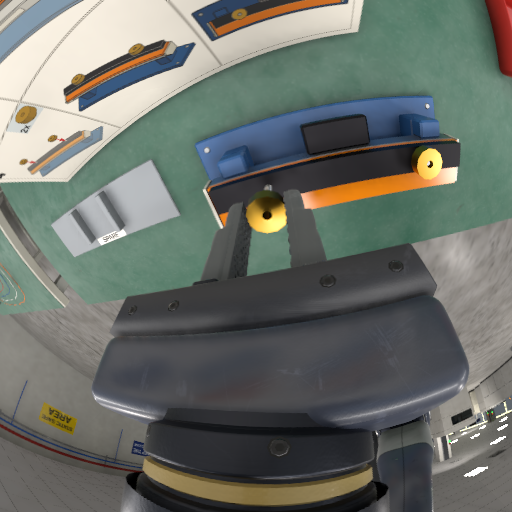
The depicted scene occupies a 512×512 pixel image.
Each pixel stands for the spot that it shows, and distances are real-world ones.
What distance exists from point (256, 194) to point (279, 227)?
0.089 feet

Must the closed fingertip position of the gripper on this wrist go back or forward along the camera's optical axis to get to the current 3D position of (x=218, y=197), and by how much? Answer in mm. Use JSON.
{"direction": "forward", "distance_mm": 37}

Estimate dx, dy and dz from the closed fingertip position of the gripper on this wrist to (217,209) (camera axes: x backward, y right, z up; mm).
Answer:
(-44, -42, 9)

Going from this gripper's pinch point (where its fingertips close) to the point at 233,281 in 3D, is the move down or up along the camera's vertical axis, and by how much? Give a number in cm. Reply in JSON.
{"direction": "down", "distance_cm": 4.0}

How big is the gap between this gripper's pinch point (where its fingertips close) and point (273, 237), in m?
0.15

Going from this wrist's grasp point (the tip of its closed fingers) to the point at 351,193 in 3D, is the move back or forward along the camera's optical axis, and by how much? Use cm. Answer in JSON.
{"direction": "forward", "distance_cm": 3.5}

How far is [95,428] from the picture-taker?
4.54 meters

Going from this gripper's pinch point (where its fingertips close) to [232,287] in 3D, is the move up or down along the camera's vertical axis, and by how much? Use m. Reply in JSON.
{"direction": "down", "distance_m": 0.042}

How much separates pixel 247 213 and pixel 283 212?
2.3 centimetres

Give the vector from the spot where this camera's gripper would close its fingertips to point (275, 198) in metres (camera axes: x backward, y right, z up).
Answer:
(0.015, 0.004, 0.004)

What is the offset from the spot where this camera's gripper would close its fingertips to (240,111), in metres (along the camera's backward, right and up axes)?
(-0.051, -0.024, 0.119)

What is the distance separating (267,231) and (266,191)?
0.03 metres

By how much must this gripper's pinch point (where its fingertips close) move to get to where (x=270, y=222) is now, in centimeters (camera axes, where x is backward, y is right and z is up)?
(0.3, 0.2, -1.0)

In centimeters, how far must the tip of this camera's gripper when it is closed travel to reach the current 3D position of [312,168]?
5.5

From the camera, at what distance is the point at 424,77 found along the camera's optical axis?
0.15m

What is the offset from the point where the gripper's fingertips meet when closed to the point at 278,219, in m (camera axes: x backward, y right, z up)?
(0.005, 0.007, -0.008)

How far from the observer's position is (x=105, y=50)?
8.9 centimetres

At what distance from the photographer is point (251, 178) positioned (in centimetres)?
17.7

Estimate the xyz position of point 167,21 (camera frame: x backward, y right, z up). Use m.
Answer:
(-0.088, -0.062, 0.165)

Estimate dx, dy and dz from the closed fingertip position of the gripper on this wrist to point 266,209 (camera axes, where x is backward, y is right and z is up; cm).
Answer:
(1.0, -0.1, -0.2)
